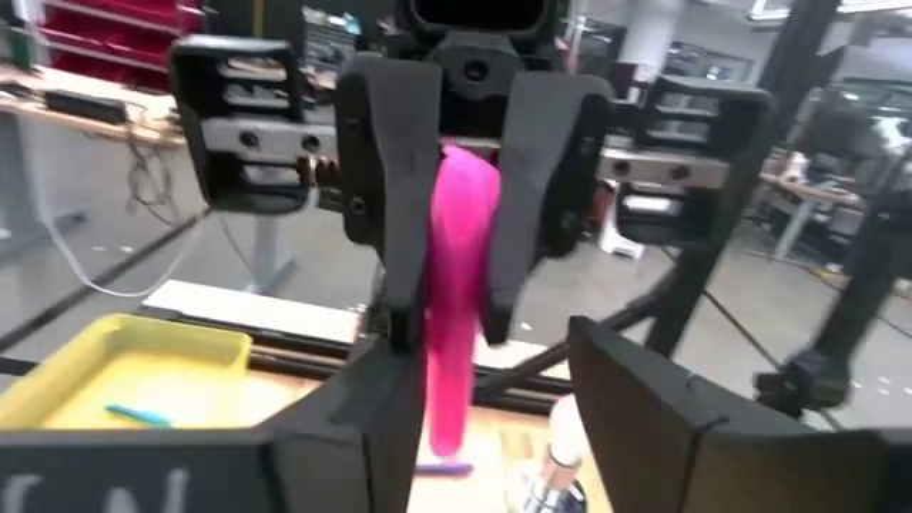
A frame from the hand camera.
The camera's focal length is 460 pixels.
The gap from the gripper tips to the pink marker @ x=466, y=190 is around 4 centimeters.
